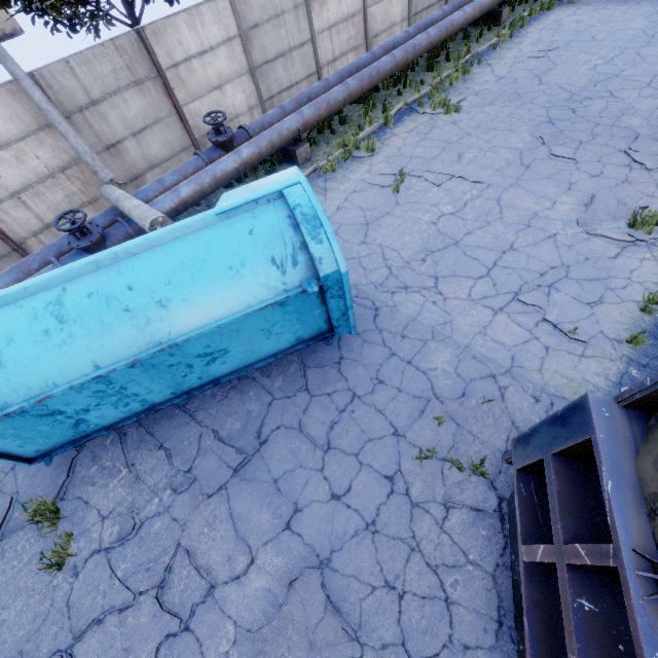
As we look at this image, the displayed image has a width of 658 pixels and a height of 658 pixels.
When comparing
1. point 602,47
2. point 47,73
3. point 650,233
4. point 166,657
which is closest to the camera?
point 166,657

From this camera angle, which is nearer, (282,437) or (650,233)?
(282,437)

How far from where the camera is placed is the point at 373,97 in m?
11.6

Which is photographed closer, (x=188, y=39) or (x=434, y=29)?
(x=188, y=39)

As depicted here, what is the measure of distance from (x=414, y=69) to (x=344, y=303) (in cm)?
1316

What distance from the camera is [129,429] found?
5.86 metres

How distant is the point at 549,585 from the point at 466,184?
8.12m

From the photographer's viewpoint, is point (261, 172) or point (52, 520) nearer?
point (52, 520)

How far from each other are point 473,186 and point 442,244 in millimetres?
2249

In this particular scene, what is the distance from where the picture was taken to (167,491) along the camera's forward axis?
5.12 meters

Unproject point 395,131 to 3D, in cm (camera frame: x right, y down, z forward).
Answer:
(213, -636, 1057)

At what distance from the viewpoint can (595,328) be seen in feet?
17.6

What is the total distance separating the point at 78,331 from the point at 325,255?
10.4 ft

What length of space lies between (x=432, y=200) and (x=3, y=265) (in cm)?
1122

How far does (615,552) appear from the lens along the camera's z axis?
2.16 m

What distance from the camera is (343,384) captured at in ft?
18.6

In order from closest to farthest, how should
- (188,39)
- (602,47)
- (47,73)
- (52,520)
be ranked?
(52,520) → (47,73) → (188,39) → (602,47)

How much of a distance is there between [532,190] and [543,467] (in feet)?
22.6

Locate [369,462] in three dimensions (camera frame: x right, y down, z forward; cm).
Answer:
(60, 197, 486)

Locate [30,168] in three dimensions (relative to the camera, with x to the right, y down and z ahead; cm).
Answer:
(-738, -398, 813)

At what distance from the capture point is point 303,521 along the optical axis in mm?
4559

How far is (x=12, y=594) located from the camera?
4621 mm

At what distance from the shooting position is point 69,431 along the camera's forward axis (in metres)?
4.92
